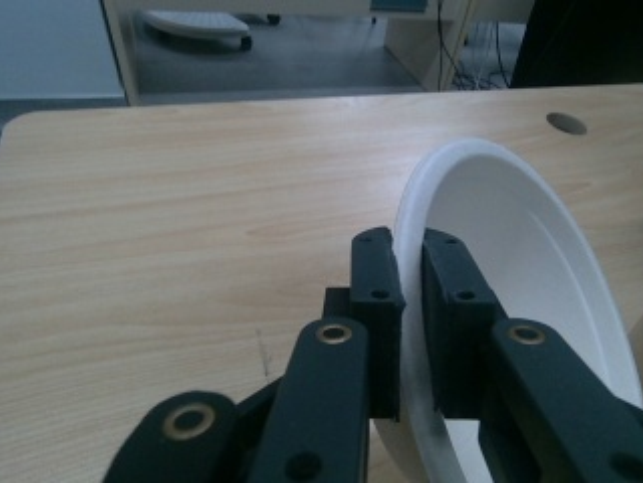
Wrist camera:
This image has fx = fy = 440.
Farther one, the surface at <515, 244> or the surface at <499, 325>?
The surface at <515, 244>

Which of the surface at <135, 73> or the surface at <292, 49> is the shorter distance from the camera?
The surface at <135, 73>

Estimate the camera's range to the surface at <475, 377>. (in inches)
3 inches

